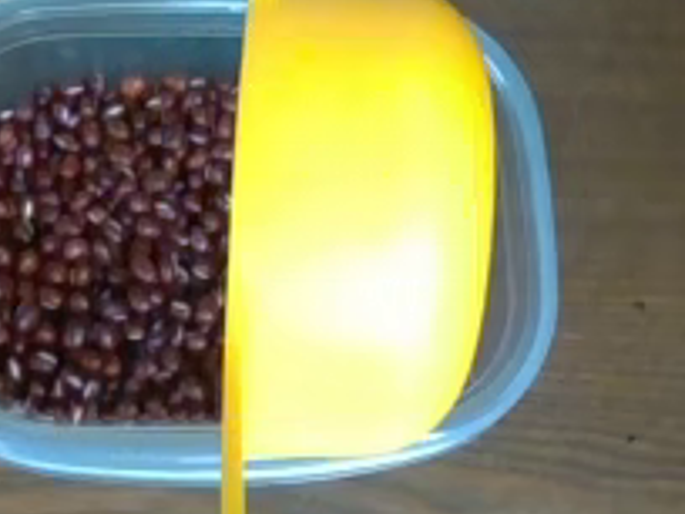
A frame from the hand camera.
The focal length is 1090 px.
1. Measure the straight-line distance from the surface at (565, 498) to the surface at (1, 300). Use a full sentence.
As the crow flies, the surface at (565, 498) to the surface at (1, 300) is 18.3 cm.
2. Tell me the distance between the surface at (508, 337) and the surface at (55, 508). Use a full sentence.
The 3D distance between the surface at (508, 337) and the surface at (55, 508) comes to 13.8 cm.
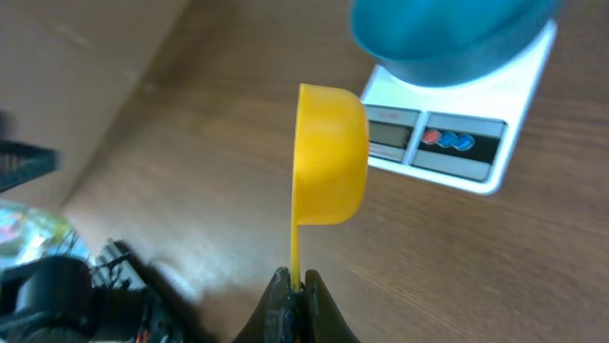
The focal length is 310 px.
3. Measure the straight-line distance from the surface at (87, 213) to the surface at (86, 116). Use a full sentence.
As the crow flies, the surface at (87, 213) to the surface at (86, 116) is 26.9 cm.
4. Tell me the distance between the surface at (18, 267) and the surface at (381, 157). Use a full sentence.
The 3D distance between the surface at (18, 267) and the surface at (381, 157) comes to 38.5 cm.
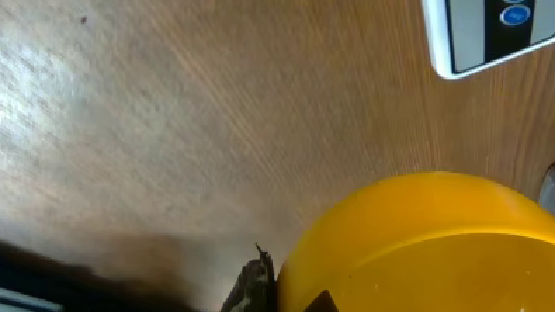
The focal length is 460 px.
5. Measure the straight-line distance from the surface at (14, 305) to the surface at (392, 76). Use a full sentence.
As the crow flies, the surface at (14, 305) to the surface at (392, 76) is 25.3 cm.
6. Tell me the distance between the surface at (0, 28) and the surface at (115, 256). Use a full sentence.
The 3D distance between the surface at (0, 28) and the surface at (115, 256) comes to 18.0 cm.
